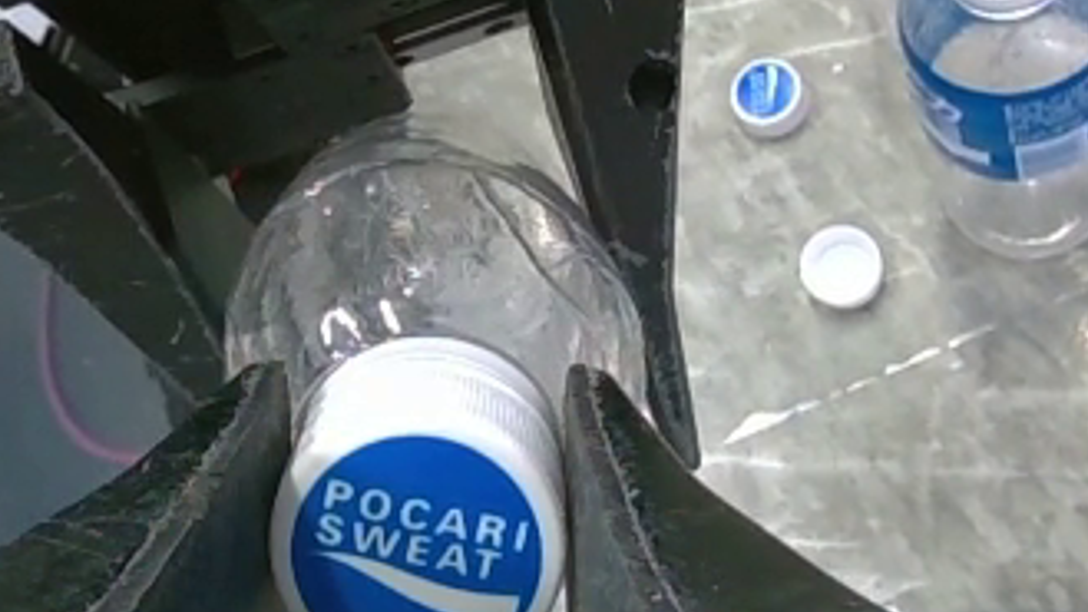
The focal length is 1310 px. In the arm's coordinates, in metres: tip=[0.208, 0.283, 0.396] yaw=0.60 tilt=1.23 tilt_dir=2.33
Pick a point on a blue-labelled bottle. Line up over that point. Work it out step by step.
Blue-labelled bottle: at (1016, 14)
Going straight down, the gripper lands at: (424, 398)
Gap right in the image ≈ 0.071 m
Gap up in the image ≈ 0.133 m
Image right, in the arm's axes = (cos(yaw), sin(yaw)) = (cos(0.60), sin(0.60)) = (0.825, 0.565)
Image up, in the arm's axes = (-sin(yaw), cos(yaw)) = (-0.565, 0.825)
Move = gap right × image right + gap up × image up = 0.071 × (0.825, 0.565) + 0.133 × (-0.565, 0.825) = (-0.017, 0.150) m
New position = tip + move = (0.208, 0.283) + (-0.017, 0.150) = (0.191, 0.433) m
Length of the move = √((-0.017)² + 0.150²) = 0.151 m
Lined up before moving (within 0.02 m)? 0.151 ≥ 0.02, so no
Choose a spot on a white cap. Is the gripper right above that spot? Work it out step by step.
White cap: at (765, 87)
Going straight down, the gripper lands at: (424, 398)
Gap right in the image ≈ -0.026 m (measured in the arm's xy plane; from this camera angle, the point appears right of the landing spot)
Gap up in the image ≈ 0.202 m
Image right, in the arm's axes = (cos(yaw), sin(yaw)) = (cos(0.60), sin(0.60)) = (0.825, 0.565)
Image up, in the arm's axes = (-sin(yaw), cos(yaw)) = (-0.565, 0.825)
Move = gap right × image right + gap up × image up = -0.026 × (0.825, 0.565) + 0.202 × (-0.565, 0.825) = (-0.136, 0.152) m
New position = tip + move = (0.208, 0.283) + (-0.136, 0.152) = (0.072, 0.435) m
Length of the move = √((-0.136)² + 0.152²) = 0.204 m
Lined up (within 0.02 m)? 0.204 ≥ 0.02, so no
